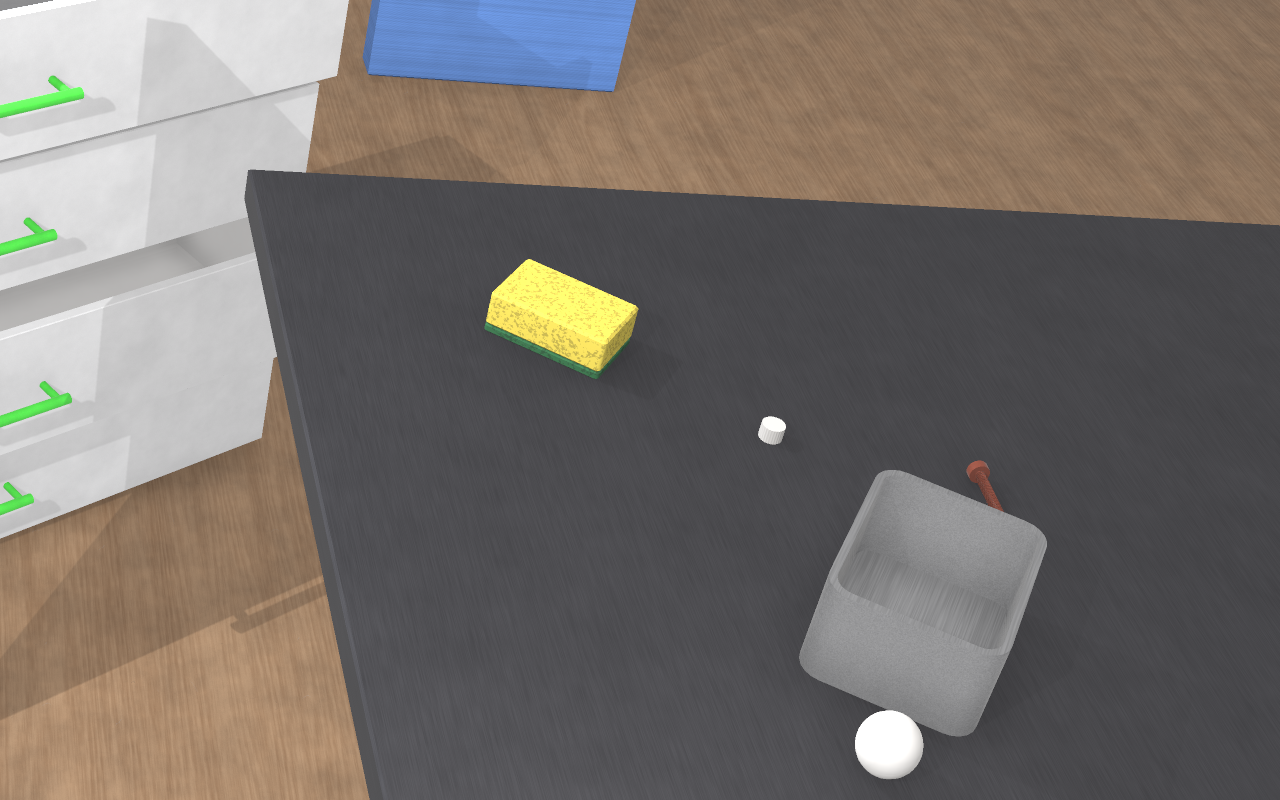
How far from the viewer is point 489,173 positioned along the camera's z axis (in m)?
3.093

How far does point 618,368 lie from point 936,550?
27.4cm

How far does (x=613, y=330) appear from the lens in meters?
1.493

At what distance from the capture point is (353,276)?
1.534 metres

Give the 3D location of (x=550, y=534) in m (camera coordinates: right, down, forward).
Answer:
(-0.057, 0.086, 1.352)

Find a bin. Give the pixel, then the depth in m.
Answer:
[933,583], 1.395 m

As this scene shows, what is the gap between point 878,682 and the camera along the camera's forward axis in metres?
1.283

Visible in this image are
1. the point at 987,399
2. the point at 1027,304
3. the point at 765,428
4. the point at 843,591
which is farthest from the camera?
the point at 1027,304

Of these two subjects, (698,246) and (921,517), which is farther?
(698,246)

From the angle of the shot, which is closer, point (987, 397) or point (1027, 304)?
point (987, 397)

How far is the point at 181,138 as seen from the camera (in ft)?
6.839

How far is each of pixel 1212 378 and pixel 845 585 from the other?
47.4cm

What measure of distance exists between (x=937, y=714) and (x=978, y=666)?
0.048 meters

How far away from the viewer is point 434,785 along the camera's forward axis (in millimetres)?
1159

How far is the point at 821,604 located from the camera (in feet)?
4.196

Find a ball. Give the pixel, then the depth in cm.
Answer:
(889, 744), 121.7 cm

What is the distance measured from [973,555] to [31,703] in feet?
3.605

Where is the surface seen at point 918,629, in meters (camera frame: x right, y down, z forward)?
(0.165, 0.136, 1.252)

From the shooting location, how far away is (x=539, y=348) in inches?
59.25
